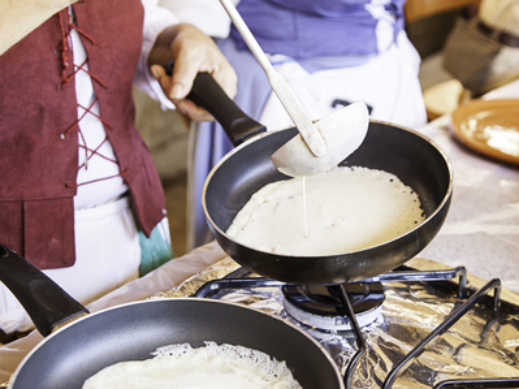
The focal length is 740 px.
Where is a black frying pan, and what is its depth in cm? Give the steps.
Position in the image: (262, 172)
Endpoints: (212, 172), (444, 214)
Size in the image = √((444 − 212)² + (214 − 172)²) = 236 px
Real size ≈ 25.6 cm
Depth = focal length × real size / size in the image = 740 × 25.6 / 236 = 80.3 cm
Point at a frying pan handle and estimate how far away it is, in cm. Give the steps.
Position in the image: (221, 107)
Endpoints: (169, 61), (252, 135)
Size in the image = √((252 − 169)² + (135 − 61)²) = 111 px
Real size ≈ 12.3 cm
Depth = focal length × real size / size in the image = 740 × 12.3 / 111 = 82.0 cm
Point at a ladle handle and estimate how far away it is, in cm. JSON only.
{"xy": [271, 73], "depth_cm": 70.2}
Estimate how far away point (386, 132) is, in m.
0.855
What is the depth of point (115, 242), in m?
0.933
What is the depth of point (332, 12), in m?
1.223
